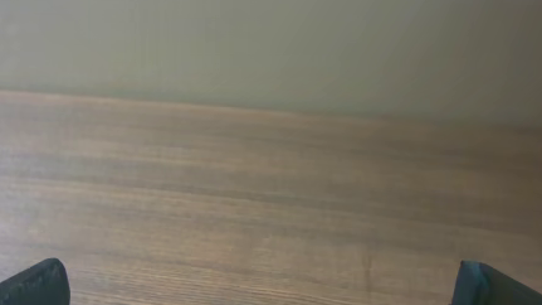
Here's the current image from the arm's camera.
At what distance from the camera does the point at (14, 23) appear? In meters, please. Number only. 0.607
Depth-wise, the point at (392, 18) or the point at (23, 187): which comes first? point at (23, 187)
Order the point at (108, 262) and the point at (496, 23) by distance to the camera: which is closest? point at (108, 262)
